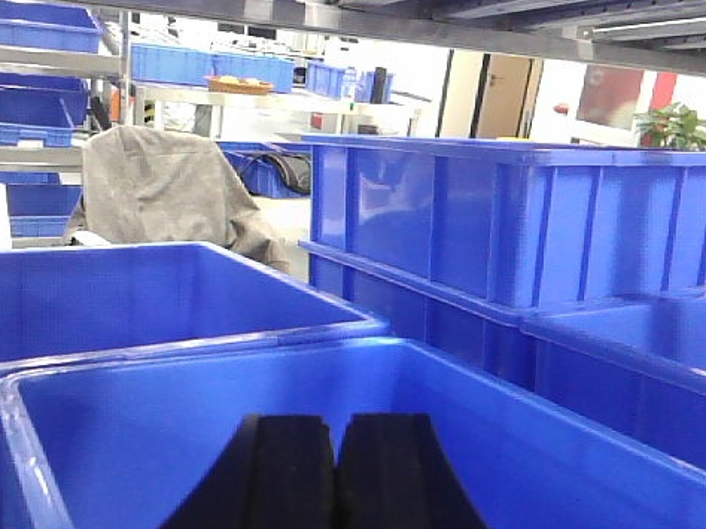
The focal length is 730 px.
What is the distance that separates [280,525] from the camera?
8.9 centimetres

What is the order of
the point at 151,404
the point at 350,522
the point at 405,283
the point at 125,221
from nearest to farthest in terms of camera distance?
1. the point at 350,522
2. the point at 151,404
3. the point at 405,283
4. the point at 125,221

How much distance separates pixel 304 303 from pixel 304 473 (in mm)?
617

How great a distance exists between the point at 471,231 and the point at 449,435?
0.897 ft

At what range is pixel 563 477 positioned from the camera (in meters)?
0.433

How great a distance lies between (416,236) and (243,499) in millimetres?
735

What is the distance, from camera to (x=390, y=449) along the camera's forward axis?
0.346 ft

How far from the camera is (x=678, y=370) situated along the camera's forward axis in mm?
542

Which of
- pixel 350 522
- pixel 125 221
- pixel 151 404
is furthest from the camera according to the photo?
pixel 125 221

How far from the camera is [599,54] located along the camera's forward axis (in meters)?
1.154

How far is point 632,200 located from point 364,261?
30.7 centimetres

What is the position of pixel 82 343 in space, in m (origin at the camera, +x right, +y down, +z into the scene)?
(-0.330, 0.096, 0.886)

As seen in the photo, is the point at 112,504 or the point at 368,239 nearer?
the point at 112,504

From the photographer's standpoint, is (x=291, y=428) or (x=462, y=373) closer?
(x=291, y=428)

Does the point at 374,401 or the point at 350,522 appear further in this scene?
the point at 374,401

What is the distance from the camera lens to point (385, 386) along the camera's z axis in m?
0.583

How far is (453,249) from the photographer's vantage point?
77.2 centimetres

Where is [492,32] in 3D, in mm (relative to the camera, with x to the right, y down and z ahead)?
(198, -332, 1053)

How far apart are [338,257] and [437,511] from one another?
2.748 feet

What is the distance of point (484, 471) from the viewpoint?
49.2 centimetres

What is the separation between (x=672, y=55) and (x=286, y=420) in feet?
4.299

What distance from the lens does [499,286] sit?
721mm

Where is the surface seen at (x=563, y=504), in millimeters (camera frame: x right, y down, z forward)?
(121, 138, 432)
